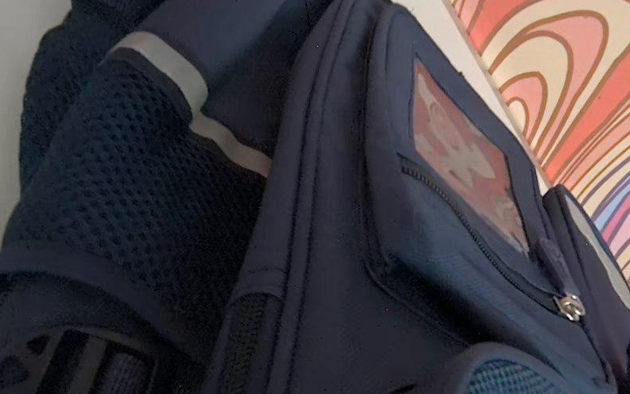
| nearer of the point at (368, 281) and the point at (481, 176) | point at (368, 281) |
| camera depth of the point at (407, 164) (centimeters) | 17.6 |
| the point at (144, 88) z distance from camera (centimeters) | 17.0 |
